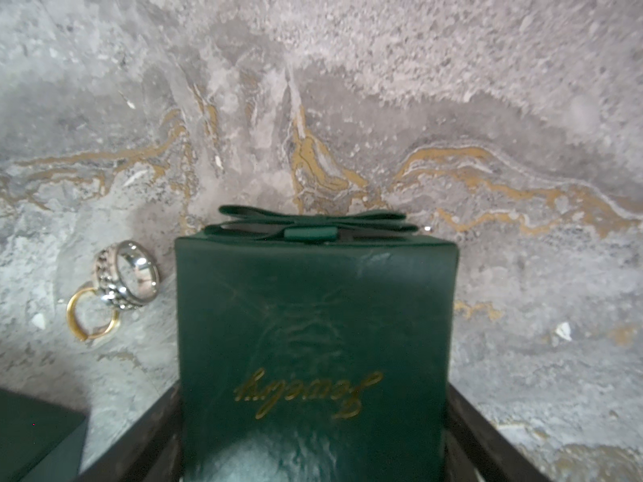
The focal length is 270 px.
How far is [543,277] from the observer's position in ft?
0.337

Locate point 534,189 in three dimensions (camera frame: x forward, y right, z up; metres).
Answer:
(0.100, 0.077, 0.017)

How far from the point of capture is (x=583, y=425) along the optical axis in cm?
10.7

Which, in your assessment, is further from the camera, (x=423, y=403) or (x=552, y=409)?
(x=552, y=409)

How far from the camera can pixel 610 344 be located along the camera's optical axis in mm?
104

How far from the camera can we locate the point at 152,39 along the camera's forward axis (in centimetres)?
9.7

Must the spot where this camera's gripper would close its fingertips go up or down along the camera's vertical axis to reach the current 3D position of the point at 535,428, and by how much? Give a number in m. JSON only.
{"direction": "down", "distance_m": 0.018}

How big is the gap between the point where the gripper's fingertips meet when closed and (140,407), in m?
0.073

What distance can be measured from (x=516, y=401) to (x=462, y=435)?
0.048 m

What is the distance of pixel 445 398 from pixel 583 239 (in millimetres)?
75

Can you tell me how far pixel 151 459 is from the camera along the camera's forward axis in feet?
0.222

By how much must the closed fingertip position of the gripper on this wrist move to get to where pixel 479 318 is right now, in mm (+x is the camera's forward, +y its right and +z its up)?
(8, 62, 22)

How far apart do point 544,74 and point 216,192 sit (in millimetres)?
125

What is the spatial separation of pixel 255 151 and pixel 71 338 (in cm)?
10.1

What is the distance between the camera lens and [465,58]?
0.097 meters

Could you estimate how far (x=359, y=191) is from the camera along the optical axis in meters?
0.101

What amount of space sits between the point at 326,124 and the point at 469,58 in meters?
0.055

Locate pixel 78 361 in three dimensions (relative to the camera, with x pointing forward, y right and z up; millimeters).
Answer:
(106, -98, -45)

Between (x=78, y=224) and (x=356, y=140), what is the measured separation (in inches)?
4.38

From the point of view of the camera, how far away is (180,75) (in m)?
0.098

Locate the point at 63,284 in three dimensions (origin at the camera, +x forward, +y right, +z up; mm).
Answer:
(103, -102, -16)

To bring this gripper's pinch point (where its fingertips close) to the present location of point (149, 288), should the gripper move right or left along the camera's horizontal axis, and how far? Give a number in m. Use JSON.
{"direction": "left", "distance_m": 0.065}

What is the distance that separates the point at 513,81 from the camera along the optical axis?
0.321 feet
